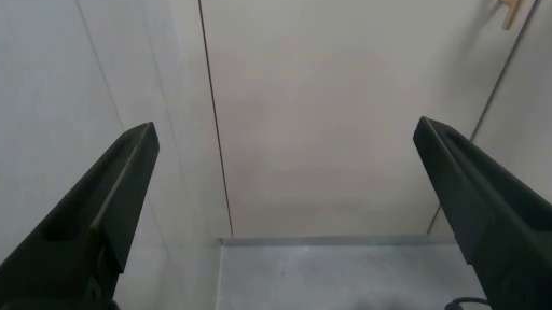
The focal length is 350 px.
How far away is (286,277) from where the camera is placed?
740 millimetres

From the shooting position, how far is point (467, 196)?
9.9cm

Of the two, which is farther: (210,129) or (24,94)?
(210,129)

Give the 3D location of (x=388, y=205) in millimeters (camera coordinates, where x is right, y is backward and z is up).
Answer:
(204, -649, -91)

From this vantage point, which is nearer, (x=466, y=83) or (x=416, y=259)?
(x=466, y=83)

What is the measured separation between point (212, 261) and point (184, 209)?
9.71 inches

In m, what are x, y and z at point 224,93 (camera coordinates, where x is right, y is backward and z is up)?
(-0.068, -0.456, 0.082)

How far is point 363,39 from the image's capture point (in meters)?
0.418

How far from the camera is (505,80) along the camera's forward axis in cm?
46.8

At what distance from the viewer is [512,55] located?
0.444 m

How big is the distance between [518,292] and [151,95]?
0.298 metres

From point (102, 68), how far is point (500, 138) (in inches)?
21.89

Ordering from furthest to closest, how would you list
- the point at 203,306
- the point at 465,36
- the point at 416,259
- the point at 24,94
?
the point at 416,259
the point at 203,306
the point at 465,36
the point at 24,94

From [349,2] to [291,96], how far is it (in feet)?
0.451

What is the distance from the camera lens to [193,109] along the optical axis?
1.553 feet

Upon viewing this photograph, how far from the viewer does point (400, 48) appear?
0.430 metres

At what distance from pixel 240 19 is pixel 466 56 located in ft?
0.931

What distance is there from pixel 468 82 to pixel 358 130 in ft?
0.511

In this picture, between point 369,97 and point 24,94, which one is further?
point 369,97

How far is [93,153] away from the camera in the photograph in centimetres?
21.0

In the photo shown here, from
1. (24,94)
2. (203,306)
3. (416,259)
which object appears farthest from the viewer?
(416,259)

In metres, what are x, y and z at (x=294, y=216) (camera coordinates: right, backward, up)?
(0.034, -0.659, -0.115)

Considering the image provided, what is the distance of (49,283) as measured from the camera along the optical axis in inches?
2.63
